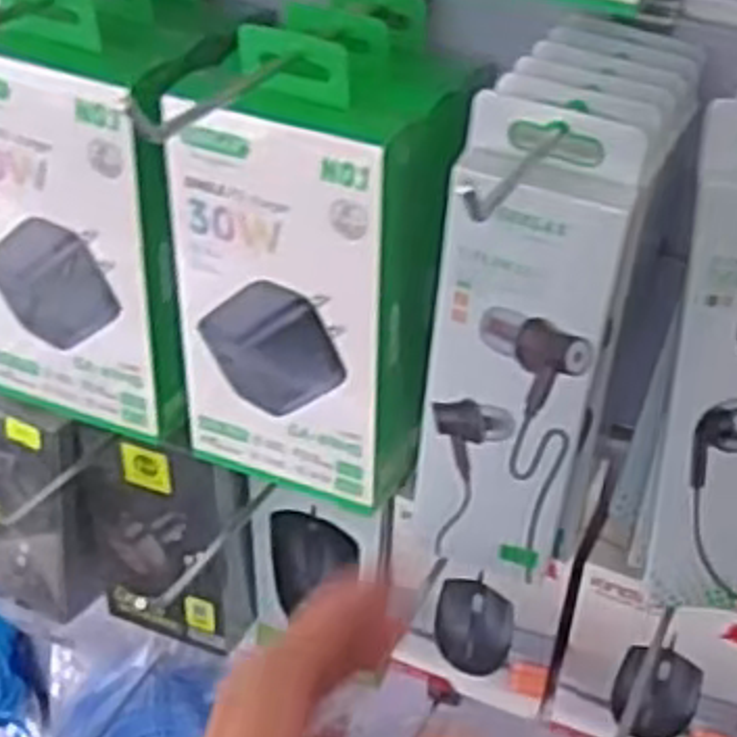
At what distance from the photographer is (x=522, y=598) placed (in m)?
0.598

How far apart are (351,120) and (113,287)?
0.446 ft

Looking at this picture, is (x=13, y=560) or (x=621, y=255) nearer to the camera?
(x=621, y=255)

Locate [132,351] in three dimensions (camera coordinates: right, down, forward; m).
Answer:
(-0.101, -0.006, 0.525)

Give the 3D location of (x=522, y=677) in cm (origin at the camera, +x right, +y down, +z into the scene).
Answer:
(8.5, 16.9, 63.2)

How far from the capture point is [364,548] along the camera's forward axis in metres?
0.619

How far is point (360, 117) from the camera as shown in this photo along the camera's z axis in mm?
432

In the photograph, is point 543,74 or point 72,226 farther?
point 72,226

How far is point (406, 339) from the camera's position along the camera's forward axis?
45.4 centimetres

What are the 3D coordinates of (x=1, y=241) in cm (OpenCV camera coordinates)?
(-15.5, -5.2, 52.7)

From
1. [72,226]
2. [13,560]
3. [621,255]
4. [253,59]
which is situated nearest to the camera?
[621,255]

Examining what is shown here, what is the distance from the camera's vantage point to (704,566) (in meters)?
0.466

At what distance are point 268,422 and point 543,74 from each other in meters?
0.183

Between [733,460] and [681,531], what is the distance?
3.8 cm

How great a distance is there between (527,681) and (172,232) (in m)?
0.314

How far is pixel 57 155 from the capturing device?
484 mm

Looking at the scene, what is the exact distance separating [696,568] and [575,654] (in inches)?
6.42

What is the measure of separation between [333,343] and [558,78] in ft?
0.429

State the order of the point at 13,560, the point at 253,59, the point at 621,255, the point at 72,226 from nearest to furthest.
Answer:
the point at 621,255 → the point at 253,59 → the point at 72,226 → the point at 13,560

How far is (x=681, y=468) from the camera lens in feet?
1.480

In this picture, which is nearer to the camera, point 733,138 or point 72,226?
point 733,138

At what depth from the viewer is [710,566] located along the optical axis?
0.465 metres

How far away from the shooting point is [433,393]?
45.5 cm
